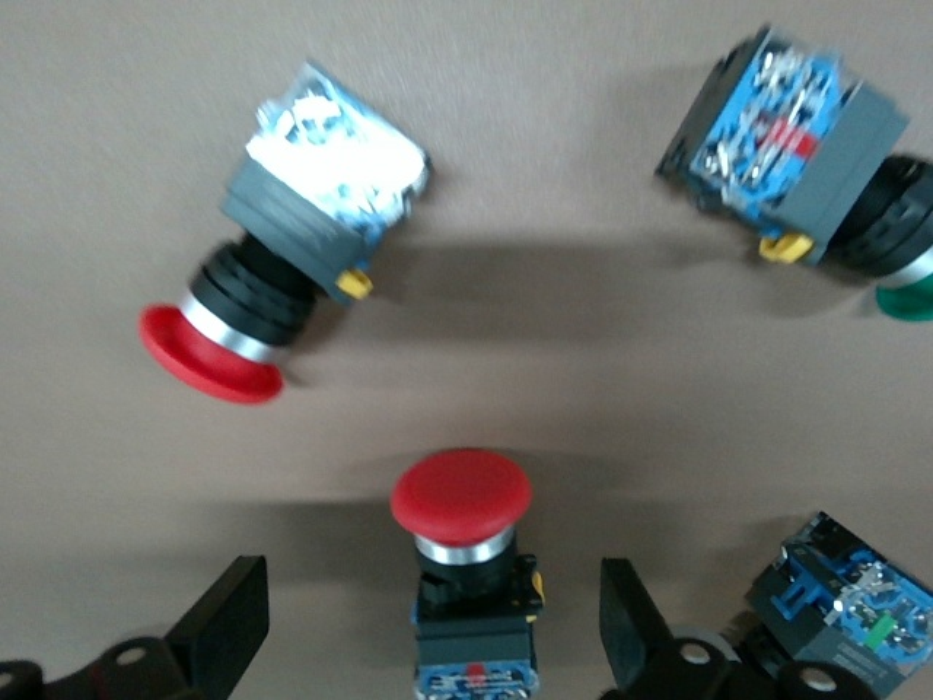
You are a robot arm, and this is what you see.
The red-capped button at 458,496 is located 26 mm from the end effector's fingertips.
